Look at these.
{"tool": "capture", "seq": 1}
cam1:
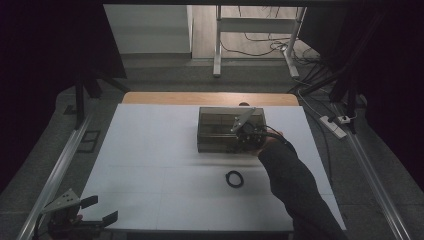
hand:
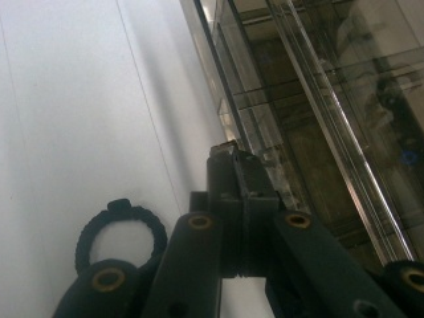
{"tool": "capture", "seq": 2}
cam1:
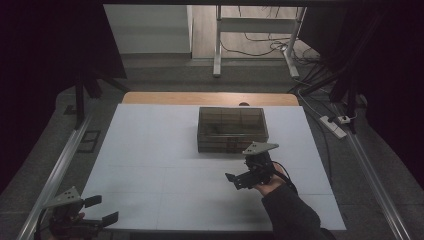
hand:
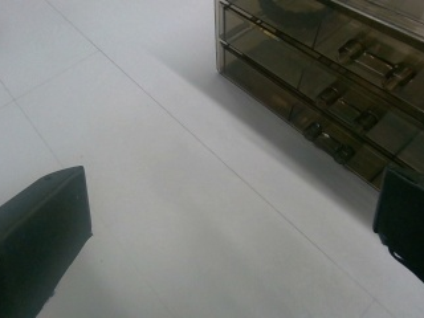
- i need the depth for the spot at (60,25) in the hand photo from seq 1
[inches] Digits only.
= 8.8
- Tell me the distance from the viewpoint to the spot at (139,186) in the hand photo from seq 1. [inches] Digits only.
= 7.8
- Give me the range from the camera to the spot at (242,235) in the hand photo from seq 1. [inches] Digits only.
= 3.2
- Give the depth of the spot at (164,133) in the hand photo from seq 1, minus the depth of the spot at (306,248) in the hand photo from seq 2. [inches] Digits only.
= 1.1
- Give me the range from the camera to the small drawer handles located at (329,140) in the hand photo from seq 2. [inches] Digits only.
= 7.8
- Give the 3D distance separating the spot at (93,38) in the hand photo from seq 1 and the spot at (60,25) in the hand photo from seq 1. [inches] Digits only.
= 1.2
